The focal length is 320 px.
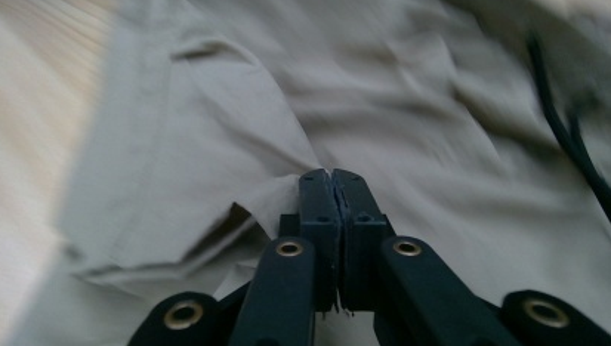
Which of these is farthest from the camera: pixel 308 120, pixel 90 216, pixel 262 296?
pixel 308 120

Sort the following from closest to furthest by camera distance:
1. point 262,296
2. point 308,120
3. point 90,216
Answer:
1. point 262,296
2. point 90,216
3. point 308,120

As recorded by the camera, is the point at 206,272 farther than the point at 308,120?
No

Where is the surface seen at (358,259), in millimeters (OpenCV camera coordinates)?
(13, 21, 80)

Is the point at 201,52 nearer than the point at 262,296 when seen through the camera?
No

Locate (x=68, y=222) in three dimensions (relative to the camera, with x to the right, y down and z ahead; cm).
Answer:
(-12.1, 2.5, 16.2)

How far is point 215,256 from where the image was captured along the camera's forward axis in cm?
16.1

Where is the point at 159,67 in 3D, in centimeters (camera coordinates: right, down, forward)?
(-9.9, -7.1, 21.5)

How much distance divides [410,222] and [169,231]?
0.126 meters

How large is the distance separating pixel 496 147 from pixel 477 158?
1.8cm

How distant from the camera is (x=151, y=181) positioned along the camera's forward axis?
0.579 feet

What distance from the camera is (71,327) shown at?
0.419 ft

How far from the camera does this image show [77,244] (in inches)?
6.05

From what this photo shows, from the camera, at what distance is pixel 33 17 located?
0.236m

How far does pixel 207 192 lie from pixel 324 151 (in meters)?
0.072

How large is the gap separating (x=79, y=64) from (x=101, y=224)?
0.405 feet

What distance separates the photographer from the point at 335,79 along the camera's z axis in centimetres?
21.6

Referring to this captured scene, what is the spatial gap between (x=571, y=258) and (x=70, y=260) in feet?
0.832

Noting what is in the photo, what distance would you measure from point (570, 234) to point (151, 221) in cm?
22.6

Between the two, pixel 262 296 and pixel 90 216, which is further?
pixel 90 216

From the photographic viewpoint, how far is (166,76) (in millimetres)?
211

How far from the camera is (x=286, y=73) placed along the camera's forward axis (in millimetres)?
218

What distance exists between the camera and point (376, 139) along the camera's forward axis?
199 millimetres
